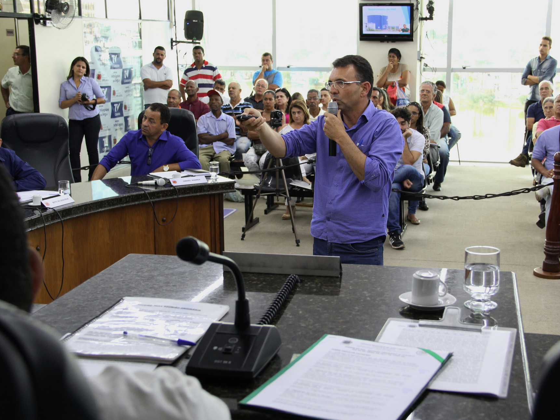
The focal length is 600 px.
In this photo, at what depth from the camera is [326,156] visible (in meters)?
2.62

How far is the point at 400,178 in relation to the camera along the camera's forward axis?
5.45m

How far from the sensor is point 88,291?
180cm

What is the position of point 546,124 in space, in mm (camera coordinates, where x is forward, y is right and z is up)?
(6622, 2969, 958)

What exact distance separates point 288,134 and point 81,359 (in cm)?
163

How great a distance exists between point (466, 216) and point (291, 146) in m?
4.03

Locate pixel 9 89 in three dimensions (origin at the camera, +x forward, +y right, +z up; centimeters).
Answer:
(767, -343, 153)

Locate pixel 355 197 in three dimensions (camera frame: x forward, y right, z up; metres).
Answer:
(2.56, 0.32, 0.05)

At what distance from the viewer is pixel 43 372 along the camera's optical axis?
0.40 meters

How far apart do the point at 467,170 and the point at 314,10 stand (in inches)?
154

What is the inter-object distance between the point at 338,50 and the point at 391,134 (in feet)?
27.3

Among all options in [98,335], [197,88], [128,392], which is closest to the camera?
[128,392]

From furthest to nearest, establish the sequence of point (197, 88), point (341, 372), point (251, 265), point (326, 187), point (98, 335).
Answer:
point (197, 88), point (326, 187), point (251, 265), point (98, 335), point (341, 372)

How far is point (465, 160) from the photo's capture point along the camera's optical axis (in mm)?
10111

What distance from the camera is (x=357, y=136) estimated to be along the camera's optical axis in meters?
2.60

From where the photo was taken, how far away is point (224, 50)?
1103cm

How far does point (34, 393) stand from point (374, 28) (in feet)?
31.2

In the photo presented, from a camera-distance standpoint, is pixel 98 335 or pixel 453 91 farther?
pixel 453 91

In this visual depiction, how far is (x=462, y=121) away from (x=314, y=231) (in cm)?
817

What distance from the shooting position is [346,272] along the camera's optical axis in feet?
6.35

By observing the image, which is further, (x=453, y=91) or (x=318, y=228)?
(x=453, y=91)

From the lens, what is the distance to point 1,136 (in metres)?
4.37

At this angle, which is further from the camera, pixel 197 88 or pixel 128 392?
pixel 197 88
